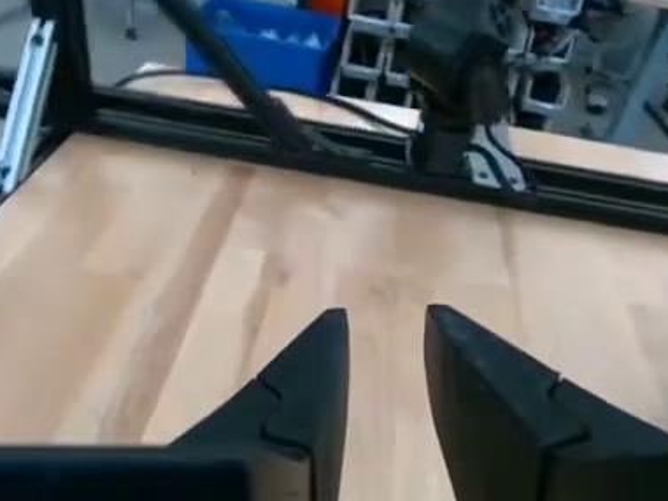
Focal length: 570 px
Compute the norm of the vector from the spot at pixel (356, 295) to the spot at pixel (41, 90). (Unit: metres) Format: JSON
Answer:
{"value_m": 0.343}
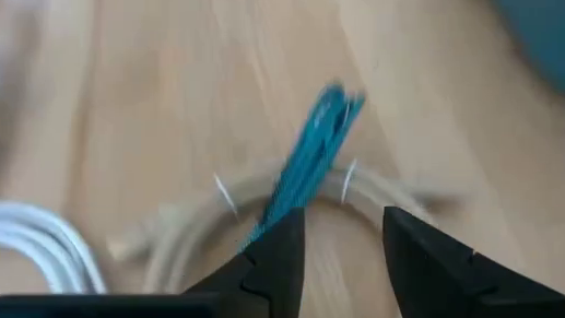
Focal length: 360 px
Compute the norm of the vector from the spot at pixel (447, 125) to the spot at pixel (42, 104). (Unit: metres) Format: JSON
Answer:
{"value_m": 0.280}
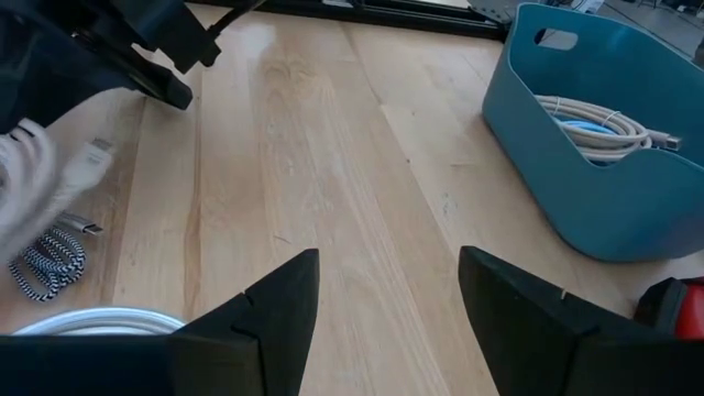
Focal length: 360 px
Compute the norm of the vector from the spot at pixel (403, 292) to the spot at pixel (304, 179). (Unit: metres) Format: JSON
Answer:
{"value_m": 0.127}
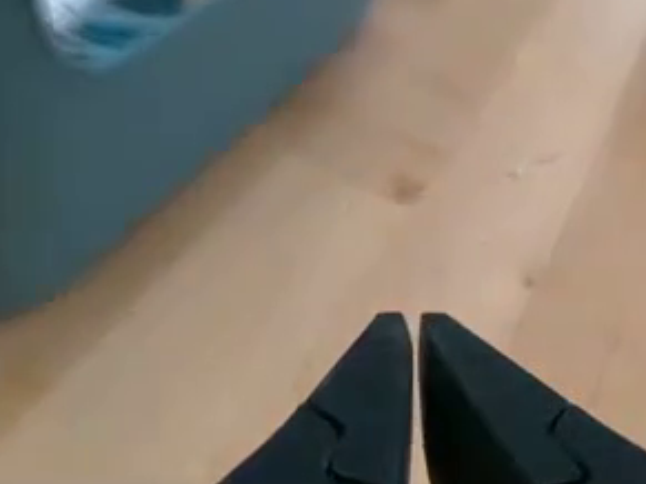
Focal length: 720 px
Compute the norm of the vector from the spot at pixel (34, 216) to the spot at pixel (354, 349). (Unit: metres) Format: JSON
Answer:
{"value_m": 0.107}
